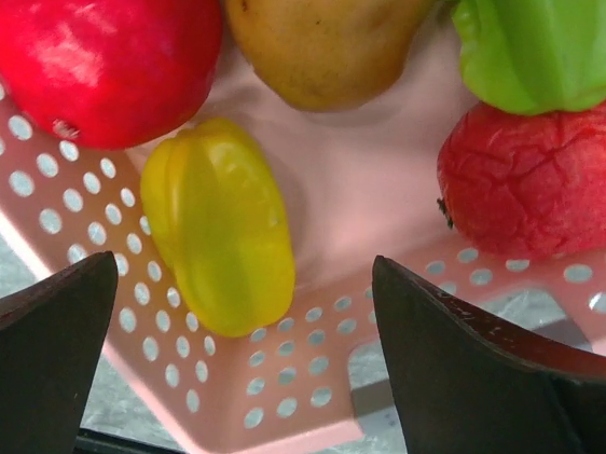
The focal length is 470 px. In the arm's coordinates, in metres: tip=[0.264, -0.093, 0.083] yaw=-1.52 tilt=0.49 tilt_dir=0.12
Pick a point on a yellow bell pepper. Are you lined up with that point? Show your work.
Yellow bell pepper: at (214, 206)
Where the gripper would land: (248, 228)
Offset right in the picture ≈ -0.013 m
Offset up in the picture ≈ 0.010 m
Picture right, in the arm's axes = (cos(yaw), sin(yaw)) = (cos(-1.52), sin(-1.52)) = (0.051, -0.999)
Picture up, in the arm's axes = (-sin(yaw), cos(yaw)) = (0.999, 0.051)
Move = offset right × picture right + offset up × picture up = -0.013 × (0.051, -0.999) + 0.010 × (0.999, 0.051) = (0.009, 0.013) m
New position = tip + move = (0.264, -0.093) + (0.009, 0.013) = (0.273, -0.080) m
Distance to move = √(0.009² + 0.013²) = 0.016 m
Lined up (within 0.02 m)? 0.016 < 0.02, so yes
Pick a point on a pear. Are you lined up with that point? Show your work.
Pear: at (328, 7)
Where the gripper would land: (248, 228)
Offset right in the picture ≈ 0.024 m
Offset up in the picture ≈ 0.076 m
Picture right, in the arm's axes = (cos(yaw), sin(yaw)) = (cos(-1.52), sin(-1.52)) = (0.051, -0.999)
Picture up, in the arm's axes = (-sin(yaw), cos(yaw)) = (0.999, 0.051)
Move = offset right × picture right + offset up × picture up = 0.024 × (0.051, -0.999) + 0.076 × (0.999, 0.051) = (0.077, -0.020) m
New position = tip + move = (0.264, -0.093) + (0.077, -0.020) = (0.341, -0.113) m
Distance to move = √(0.077² + (-0.020)²) = 0.080 m
Lined up (within 0.02 m)? 0.080 ≥ 0.02, so no
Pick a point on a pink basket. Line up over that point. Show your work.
Pink basket: at (251, 398)
Where the gripper would land: (248, 228)
Offset right in the picture ≈ 0.002 m
Offset up in the picture ≈ -0.073 m
Picture right, in the arm's axes = (cos(yaw), sin(yaw)) = (cos(-1.52), sin(-1.52)) = (0.051, -0.999)
Picture up, in the arm's axes = (-sin(yaw), cos(yaw)) = (0.999, 0.051)
Move = offset right × picture right + offset up × picture up = 0.002 × (0.051, -0.999) + (-0.073) × (0.999, 0.051) = (-0.073, -0.006) m
New position = tip + move = (0.264, -0.093) + (-0.073, -0.006) = (0.191, -0.099) m
Distance to move = √((-0.073)² + (-0.006)²) = 0.073 m
Lined up already (within 0.02 m)? 0.073 ≥ 0.02, so no
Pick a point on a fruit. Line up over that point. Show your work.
Fruit: at (102, 15)
Where the gripper would land: (248, 228)
Offset right in the picture ≈ -0.037 m
Offset up in the picture ≈ 0.074 m
Picture right, in the arm's axes = (cos(yaw), sin(yaw)) = (cos(-1.52), sin(-1.52)) = (0.051, -0.999)
Picture up, in the arm's axes = (-sin(yaw), cos(yaw)) = (0.999, 0.051)
Move = offset right × picture right + offset up × picture up = -0.037 × (0.051, -0.999) + 0.074 × (0.999, 0.051) = (0.072, 0.041) m
New position = tip + move = (0.264, -0.093) + (0.072, 0.041) = (0.336, -0.052) m
Distance to move = √(0.072² + 0.041²) = 0.083 m
Lined up already (within 0.02 m)? 0.083 ≥ 0.02, so no
